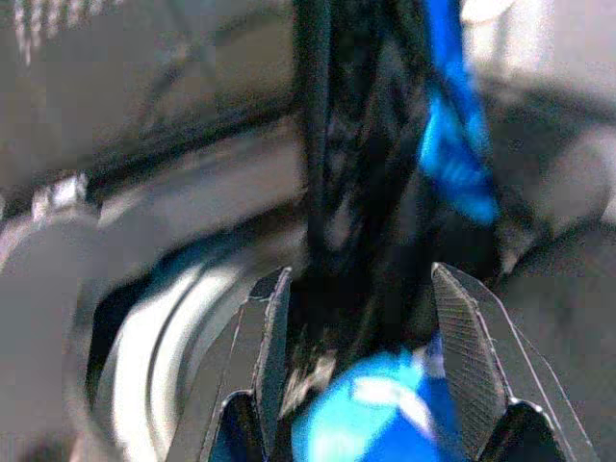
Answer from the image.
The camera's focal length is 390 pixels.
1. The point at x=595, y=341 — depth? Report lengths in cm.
15.7 centimetres
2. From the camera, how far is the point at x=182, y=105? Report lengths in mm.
390 millimetres
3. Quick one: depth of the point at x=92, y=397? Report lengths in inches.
13.8 inches
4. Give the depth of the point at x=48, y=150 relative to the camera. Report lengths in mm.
359 millimetres
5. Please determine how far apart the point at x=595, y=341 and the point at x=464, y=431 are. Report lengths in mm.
112 millimetres
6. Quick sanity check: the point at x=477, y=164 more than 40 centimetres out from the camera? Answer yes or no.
no
